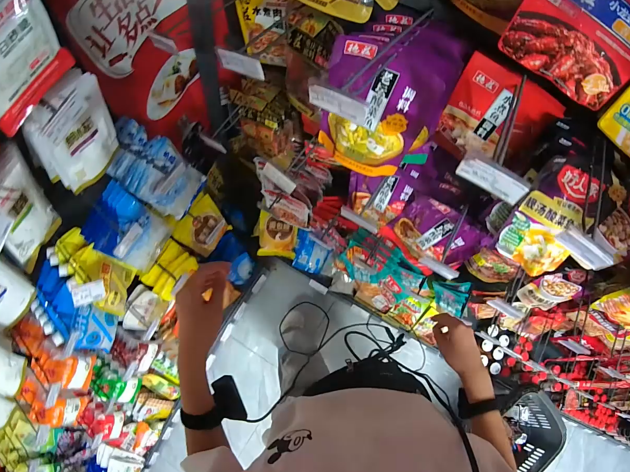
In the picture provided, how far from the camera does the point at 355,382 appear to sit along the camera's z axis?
56.4 cm

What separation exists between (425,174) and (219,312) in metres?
0.56

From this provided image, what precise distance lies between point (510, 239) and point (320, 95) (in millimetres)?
431

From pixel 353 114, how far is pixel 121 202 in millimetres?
597

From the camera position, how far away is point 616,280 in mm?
469

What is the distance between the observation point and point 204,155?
4.489 feet

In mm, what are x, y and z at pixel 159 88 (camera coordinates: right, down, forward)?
(-513, -476, 870)

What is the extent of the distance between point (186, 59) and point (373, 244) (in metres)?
0.87

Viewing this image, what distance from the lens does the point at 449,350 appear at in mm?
482

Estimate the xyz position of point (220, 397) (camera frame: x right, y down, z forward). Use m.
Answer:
(-0.140, 0.223, 0.399)

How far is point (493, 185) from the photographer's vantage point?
12.67 inches

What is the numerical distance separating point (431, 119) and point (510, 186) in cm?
28.1

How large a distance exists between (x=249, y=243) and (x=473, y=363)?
1.08 meters

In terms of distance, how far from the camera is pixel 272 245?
4.413 feet

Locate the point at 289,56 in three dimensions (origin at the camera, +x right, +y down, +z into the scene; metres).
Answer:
(-0.067, -0.395, 0.628)

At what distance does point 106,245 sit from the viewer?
66.1 cm

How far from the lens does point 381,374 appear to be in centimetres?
56.4

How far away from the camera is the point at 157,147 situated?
0.68 metres
